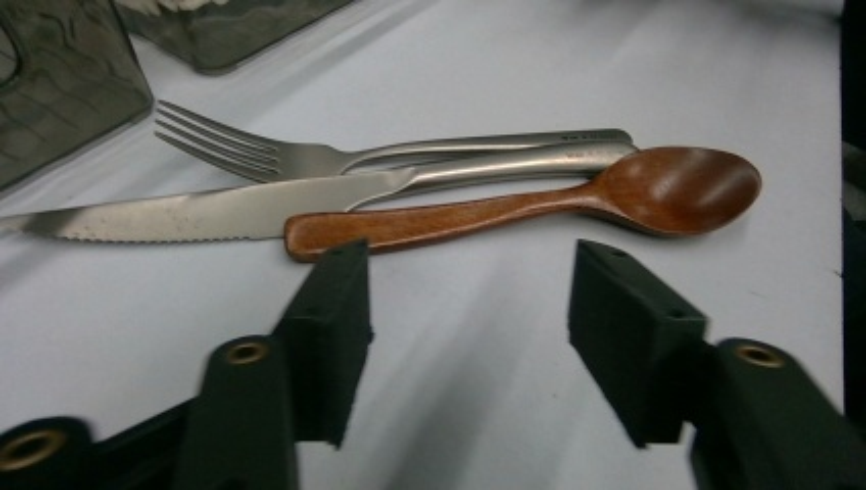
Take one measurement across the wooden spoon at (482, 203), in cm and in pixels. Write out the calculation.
Actual span ≈ 17.8 cm
Opposite edges: (292, 216), (761, 185)
Apparent span = √((761 - 292)² + (216 - 185)²) = 470 px
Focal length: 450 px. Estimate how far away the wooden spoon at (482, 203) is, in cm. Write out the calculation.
Depth = focal length · actual span / apparent span = 450 · 17.8 / 470 = 17.0 cm
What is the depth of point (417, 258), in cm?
15.3
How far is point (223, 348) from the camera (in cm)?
6.7
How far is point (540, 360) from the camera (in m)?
0.138
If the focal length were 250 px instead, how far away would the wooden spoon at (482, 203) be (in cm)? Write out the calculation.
Depth = focal length · actual span / apparent span = 250 · 17.8 / 470 = 9.5 cm
